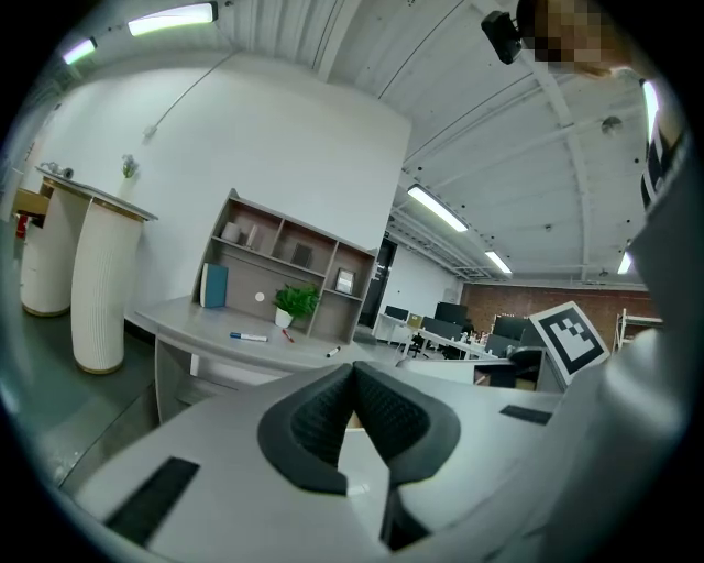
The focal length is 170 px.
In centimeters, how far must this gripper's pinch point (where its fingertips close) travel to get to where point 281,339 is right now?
67.9

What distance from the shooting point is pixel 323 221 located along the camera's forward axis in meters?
0.993

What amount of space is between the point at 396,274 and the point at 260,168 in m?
3.906

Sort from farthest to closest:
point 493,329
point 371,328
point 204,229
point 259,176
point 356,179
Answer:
point 371,328 > point 493,329 > point 356,179 > point 259,176 > point 204,229

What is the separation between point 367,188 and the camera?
43.51 inches

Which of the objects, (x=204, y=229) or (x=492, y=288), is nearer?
(x=204, y=229)

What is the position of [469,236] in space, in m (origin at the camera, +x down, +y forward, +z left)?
(-0.804, 2.824, -2.336)

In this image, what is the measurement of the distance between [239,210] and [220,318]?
22.77 inches

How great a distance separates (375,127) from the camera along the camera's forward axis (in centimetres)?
113.4

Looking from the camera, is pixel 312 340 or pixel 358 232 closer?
pixel 312 340

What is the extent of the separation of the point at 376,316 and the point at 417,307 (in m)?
1.301

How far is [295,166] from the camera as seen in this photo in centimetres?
91.3

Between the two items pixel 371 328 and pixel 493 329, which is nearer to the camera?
pixel 493 329

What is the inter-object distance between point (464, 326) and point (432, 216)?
2066mm

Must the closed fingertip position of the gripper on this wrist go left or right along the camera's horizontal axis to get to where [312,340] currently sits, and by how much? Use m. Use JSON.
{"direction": "left", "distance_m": 0.199}

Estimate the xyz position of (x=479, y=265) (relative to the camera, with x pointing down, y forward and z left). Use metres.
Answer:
(-0.340, 3.983, -3.605)

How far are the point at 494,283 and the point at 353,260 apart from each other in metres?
5.224

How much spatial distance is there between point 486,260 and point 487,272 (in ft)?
2.202

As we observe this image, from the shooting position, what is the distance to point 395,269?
13.973 ft

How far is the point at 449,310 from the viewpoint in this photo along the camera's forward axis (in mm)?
2544

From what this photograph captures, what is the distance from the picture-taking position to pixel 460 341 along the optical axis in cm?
216.4

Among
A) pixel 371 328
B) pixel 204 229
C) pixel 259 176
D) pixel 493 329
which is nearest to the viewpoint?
pixel 204 229

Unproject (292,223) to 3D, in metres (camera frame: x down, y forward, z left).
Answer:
(-0.283, 0.822, 0.306)

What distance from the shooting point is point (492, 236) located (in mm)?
2743

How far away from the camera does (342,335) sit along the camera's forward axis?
1017 mm

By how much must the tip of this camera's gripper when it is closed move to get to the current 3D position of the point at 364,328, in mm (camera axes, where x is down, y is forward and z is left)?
(1221, 3953, -347)

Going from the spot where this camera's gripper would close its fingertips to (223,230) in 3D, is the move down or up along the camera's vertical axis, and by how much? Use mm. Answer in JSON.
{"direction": "up", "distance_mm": 289}
